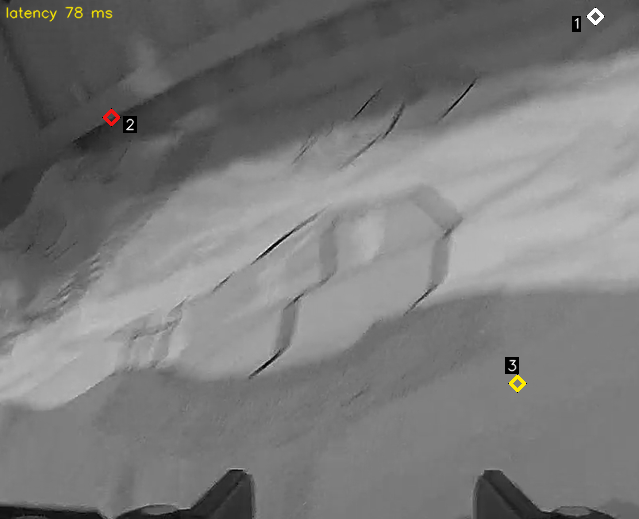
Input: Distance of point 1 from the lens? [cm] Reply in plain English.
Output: Its depth is about 82.9 cm.
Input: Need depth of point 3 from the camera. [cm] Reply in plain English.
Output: Its depth is about 22.9 cm.
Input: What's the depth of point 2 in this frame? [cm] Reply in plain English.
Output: It's about 130.5 cm away.
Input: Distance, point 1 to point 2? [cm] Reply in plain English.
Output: About 103.3 cm.
